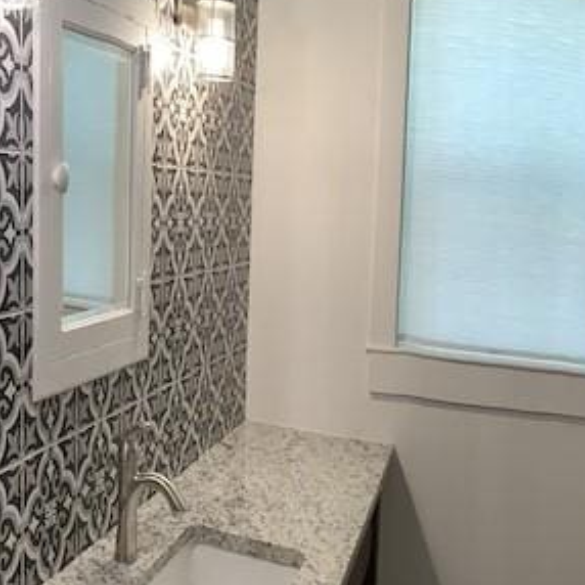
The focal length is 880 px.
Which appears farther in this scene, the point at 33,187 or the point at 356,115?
the point at 356,115

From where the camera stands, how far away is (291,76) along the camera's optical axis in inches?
90.9

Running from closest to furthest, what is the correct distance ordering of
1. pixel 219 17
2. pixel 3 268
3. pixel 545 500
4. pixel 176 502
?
pixel 3 268 → pixel 176 502 → pixel 219 17 → pixel 545 500

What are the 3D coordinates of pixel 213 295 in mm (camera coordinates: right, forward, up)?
(-183, 2091, -11)

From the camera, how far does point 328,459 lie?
6.97 feet

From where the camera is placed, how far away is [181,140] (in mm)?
1850

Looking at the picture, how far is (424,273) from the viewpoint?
7.38 ft

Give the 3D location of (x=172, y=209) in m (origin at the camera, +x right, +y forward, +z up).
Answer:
(-0.24, 1.83, 0.16)

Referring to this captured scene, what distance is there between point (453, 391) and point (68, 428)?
3.63ft

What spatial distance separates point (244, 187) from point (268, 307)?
0.32 meters

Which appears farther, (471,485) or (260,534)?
(471,485)

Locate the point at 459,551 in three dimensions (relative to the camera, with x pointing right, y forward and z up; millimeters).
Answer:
(438, 2233, -680)

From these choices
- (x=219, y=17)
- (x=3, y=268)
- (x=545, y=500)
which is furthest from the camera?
(x=545, y=500)

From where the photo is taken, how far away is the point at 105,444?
154cm

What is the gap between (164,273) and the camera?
1799mm

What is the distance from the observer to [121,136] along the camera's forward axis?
1600mm

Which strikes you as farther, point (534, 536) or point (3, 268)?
point (534, 536)

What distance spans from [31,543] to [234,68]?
111 centimetres

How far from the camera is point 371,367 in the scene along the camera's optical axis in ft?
7.44

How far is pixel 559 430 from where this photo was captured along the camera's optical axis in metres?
2.17

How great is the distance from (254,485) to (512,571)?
30.5 inches

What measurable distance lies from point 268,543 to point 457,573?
2.67 feet

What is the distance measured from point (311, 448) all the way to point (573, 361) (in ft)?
2.30
